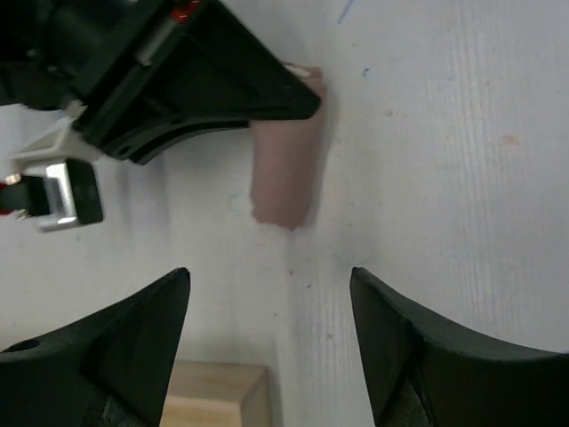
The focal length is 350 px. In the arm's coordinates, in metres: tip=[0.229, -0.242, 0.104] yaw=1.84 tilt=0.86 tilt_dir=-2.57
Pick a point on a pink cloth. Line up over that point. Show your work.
Pink cloth: pixel (287, 144)
Going straight down, the gripper lands at: (320, 248)
Gap right in the image ≈ -0.018 m
Gap up in the image ≈ 0.068 m
Image right, in the arm's axes = (cos(yaw), sin(yaw)) = (cos(1.84), sin(1.84)) = (-0.266, 0.964)
Image up, in the arm's axes = (-sin(yaw), cos(yaw)) = (-0.964, -0.266)
Move = gap right × image right + gap up × image up = -0.018 × (-0.266, 0.964) + 0.068 × (-0.964, -0.266) = (-0.061, -0.035) m
Target = tip + move = (0.229, -0.242) + (-0.061, -0.035) = (0.168, -0.277) m
Distance to move = √((-0.061)² + (-0.035)²) = 0.070 m
Lined up before the move (within 0.02 m)? 0.070 ≥ 0.02, so no
